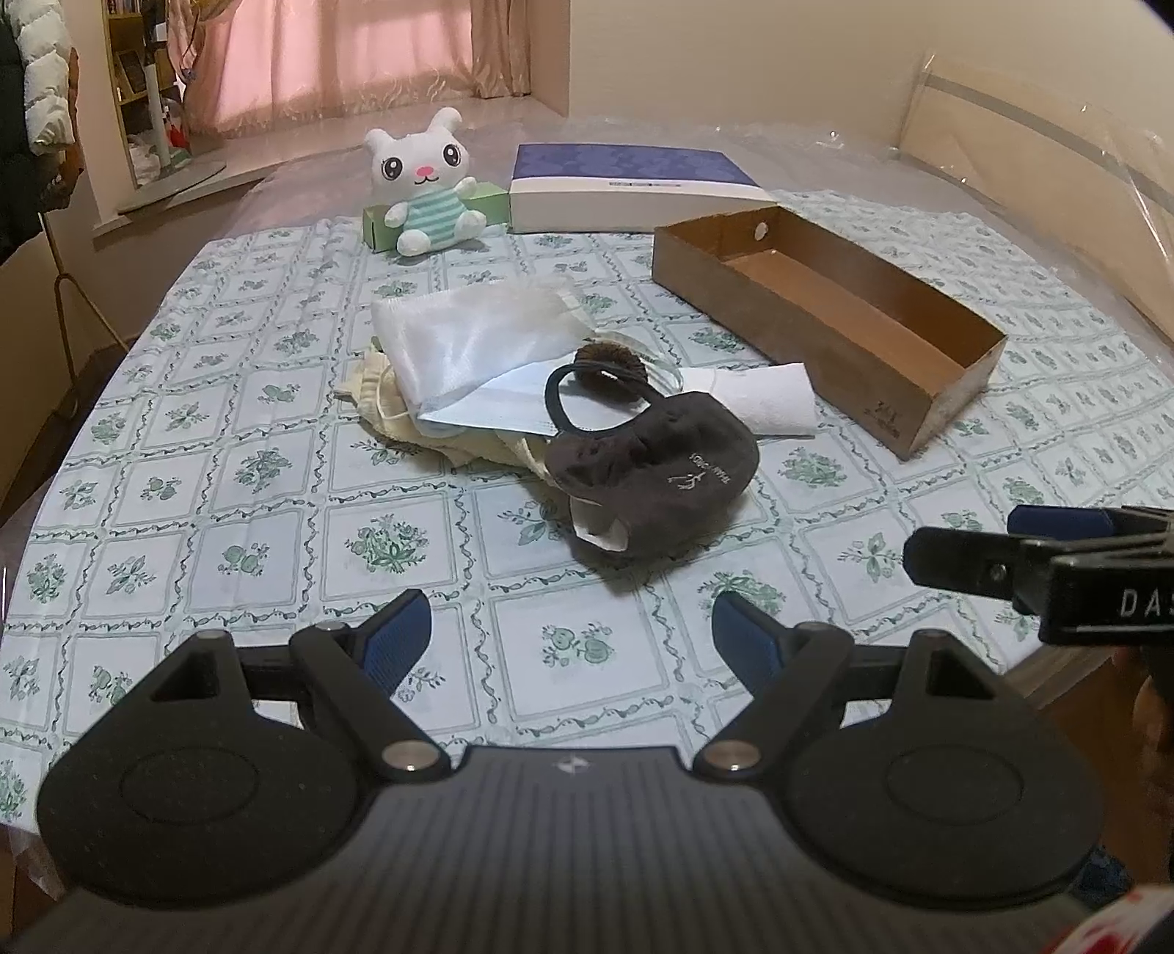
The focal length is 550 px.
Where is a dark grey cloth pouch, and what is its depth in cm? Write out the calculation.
Pixel: (653, 477)
Endpoints: (550, 440), (737, 499)
Span in the image = sqrt((737 - 550)^2 + (499 - 440)^2) = 196 px
Physical span: about 11.8 cm
Distance = focal length * physical span / span in the image = 550 * 11.8 / 196 = 33.1 cm
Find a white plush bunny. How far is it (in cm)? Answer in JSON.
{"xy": [425, 183], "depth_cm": 57.2}
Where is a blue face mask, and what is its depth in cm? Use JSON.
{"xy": [491, 404], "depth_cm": 34.6}
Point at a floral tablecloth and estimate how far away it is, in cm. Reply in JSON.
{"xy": [220, 514], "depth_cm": 33.2}
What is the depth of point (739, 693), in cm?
26.4
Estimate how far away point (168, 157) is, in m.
1.141
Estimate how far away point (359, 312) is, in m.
0.516
